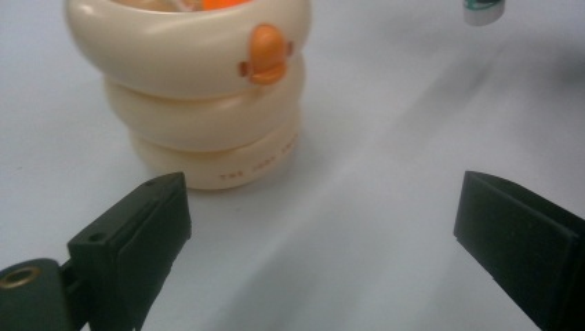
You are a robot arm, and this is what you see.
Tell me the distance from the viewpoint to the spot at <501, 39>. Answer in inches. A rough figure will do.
12 in from the camera.

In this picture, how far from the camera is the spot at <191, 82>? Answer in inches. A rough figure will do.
Somewhere near 4 in.

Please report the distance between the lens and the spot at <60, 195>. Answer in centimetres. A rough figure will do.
17 cm.

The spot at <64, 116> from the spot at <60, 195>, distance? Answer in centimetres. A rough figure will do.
Somewhere around 7 cm.

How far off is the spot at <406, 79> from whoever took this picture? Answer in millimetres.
Maybe 251 mm.

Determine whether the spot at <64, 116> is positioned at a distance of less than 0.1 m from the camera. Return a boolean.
false

